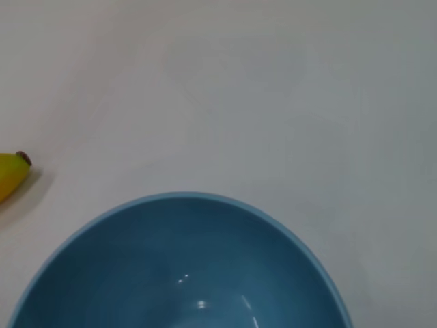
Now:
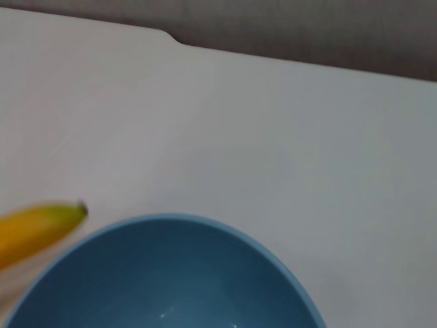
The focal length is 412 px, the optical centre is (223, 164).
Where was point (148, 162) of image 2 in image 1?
[92, 42]
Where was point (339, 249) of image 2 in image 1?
[318, 117]
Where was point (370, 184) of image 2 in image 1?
[353, 38]
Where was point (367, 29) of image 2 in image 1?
out of view
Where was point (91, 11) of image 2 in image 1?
out of view
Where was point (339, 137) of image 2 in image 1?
out of view
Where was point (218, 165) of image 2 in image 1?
[175, 37]
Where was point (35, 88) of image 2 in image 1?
out of view
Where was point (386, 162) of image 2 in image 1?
[372, 11]
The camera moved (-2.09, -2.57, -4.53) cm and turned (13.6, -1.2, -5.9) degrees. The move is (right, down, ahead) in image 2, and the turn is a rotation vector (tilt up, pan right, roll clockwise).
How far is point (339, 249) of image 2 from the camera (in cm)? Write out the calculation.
In image 1: (318, 117)
Lens distortion: small
Without the rotation = (318, 117) rotated by (-13.6, 1.2, 5.9) degrees = (327, 226)
Disparity in y = 226 - 249 = -23 px
Pixels from centre = 226 - 164 = 62 px
Depth = (focal length * move down - pixels from centre * move ahead) / disparity = (412 * (-2.57) - 62 * (-4.53)) / (-23) = (-1058.84 - (-280.86)) / (-23) = -777.98 / (-23) = 33.8 cm
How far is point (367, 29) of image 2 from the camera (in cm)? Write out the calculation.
In image 1: out of view, so can't triangulate
Estimated depth ≈ 47.6 cm
